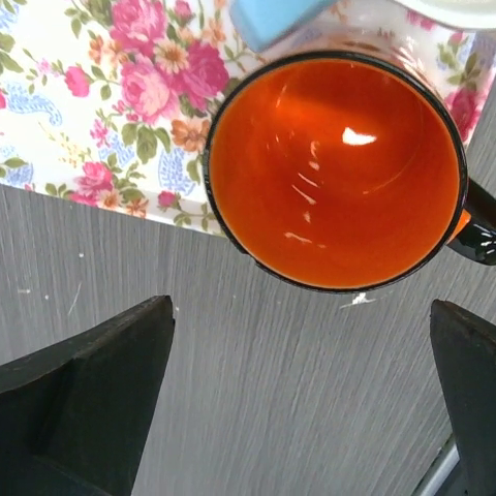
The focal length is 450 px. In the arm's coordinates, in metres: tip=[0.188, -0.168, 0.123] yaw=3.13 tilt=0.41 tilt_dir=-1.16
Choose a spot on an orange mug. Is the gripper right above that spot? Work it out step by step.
Orange mug: at (342, 191)
Spot straight below the gripper: (318, 249)
Error right in the picture ≈ 0.004 m
Error up in the picture ≈ 0.005 m
Picture right, in the arm's axes = (cos(yaw), sin(yaw)) = (cos(3.13), sin(3.13)) = (-1.000, 0.012)
Picture up, in the arm's axes = (-sin(yaw), cos(yaw)) = (-0.012, -1.000)
Move = error right · picture right + error up · picture up = 0.004 · (-1.000, 0.012) + 0.005 · (-0.012, -1.000) = (-0.004, -0.005) m
Goal = tip + move = (0.188, -0.168) + (-0.004, -0.005) = (0.184, -0.173) m
Distance to move = √((-0.004)² + (-0.005)²) = 0.006 m
Lined up (within 0.02 m)? 0.006 < 0.02, so yes
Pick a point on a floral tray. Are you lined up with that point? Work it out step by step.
Floral tray: at (62, 92)
Spot straight below the gripper: (318, 249)
Error right in the picture ≈ -0.150 m
Error up in the picture ≈ 0.048 m
Picture right, in the arm's axes = (cos(yaw), sin(yaw)) = (cos(3.13), sin(3.13)) = (-1.000, 0.012)
Picture up, in the arm's axes = (-sin(yaw), cos(yaw)) = (-0.012, -1.000)
Move = error right · picture right + error up · picture up = -0.150 · (-1.000, 0.012) + 0.048 · (-0.012, -1.000) = (0.149, -0.050) m
Goal = tip + move = (0.188, -0.168) + (0.149, -0.050) = (0.337, -0.218) m
Distance to move = √(0.149² + (-0.050)²) = 0.157 m
Lined up (within 0.02 m)? 0.157 ≥ 0.02, so no
